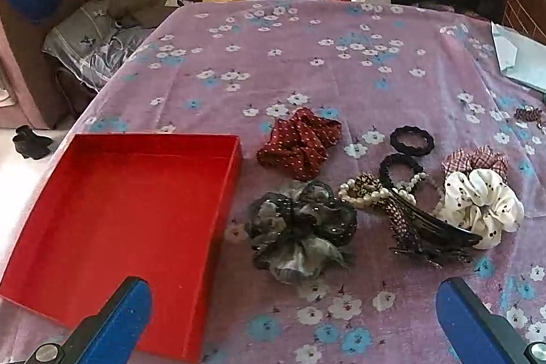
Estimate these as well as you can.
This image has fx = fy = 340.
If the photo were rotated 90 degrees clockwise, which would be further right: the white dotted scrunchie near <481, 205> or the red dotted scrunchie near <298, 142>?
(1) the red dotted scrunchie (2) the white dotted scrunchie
(1)
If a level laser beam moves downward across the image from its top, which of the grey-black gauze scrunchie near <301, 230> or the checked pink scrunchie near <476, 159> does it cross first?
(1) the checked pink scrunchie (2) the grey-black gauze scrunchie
(1)
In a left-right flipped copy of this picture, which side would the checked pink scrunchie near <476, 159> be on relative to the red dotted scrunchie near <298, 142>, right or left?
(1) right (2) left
(2)
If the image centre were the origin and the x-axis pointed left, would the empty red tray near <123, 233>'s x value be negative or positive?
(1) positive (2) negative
(1)
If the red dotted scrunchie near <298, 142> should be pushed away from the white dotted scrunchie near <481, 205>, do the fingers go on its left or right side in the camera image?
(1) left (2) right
(2)
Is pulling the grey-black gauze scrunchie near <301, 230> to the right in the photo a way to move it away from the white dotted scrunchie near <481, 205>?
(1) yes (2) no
(2)
